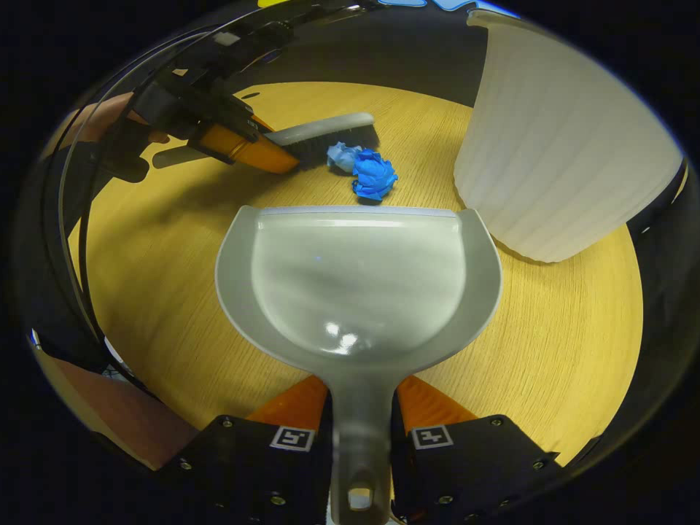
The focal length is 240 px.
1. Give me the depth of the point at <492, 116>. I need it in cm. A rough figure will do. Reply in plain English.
The camera sees the point at <492, 116> at a depth of 11 cm.
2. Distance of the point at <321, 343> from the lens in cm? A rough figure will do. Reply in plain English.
Measured from the camera, the point at <321, 343> is 15 cm away.
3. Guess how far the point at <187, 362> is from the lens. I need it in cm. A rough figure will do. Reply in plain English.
The distance from the camera to the point at <187, 362> is 15 cm.
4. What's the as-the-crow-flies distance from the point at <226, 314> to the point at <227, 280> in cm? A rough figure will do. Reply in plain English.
Taking depth into account, the point at <226, 314> and the point at <227, 280> are 3 cm apart.
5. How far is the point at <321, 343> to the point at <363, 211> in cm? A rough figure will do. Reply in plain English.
The direct distance between the point at <321, 343> and the point at <363, 211> works out to 12 cm.
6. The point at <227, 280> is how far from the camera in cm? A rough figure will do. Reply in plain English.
The distance between the lens and the point at <227, 280> is 14 cm.
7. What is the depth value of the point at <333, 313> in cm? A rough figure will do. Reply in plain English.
Looking through the camera, the point at <333, 313> is about 16 cm away.
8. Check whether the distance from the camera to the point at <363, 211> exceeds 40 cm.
no
